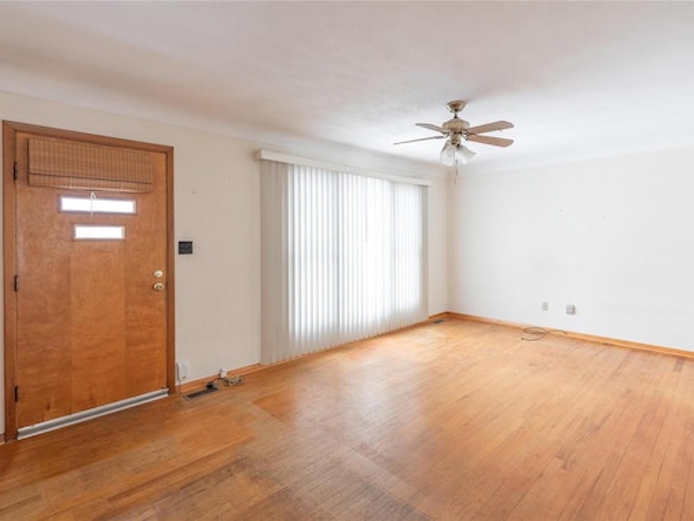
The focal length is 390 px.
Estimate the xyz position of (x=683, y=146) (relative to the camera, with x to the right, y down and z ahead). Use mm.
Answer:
(3727, -1263, 4191)

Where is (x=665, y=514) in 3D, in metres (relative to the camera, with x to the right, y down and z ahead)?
(1.57, 1.25, 1.87)

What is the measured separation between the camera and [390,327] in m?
5.48

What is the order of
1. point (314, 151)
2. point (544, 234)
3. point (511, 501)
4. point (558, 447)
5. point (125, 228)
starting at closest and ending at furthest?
point (511, 501), point (558, 447), point (125, 228), point (314, 151), point (544, 234)

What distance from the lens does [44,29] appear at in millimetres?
2117

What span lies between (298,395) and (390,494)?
1.49 meters

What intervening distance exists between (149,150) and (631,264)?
533 cm

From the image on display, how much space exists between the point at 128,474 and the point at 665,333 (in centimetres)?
539

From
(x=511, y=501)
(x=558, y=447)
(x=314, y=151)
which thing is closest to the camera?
(x=511, y=501)

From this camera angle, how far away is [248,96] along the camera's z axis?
3042mm

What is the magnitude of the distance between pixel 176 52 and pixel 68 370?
2.38 metres

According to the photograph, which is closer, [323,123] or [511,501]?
[511,501]

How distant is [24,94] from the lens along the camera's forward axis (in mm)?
2797

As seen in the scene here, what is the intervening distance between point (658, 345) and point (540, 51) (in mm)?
4025

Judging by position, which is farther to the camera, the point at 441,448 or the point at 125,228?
the point at 125,228

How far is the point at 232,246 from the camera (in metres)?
3.88

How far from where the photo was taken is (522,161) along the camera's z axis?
17.5ft

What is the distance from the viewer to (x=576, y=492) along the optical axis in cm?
205

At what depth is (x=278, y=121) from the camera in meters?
3.65

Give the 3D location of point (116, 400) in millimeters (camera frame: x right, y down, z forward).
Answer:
(-1837, 1118, 3231)

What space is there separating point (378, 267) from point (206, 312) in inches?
92.3

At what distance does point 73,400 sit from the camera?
303 centimetres

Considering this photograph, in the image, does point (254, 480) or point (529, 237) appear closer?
point (254, 480)
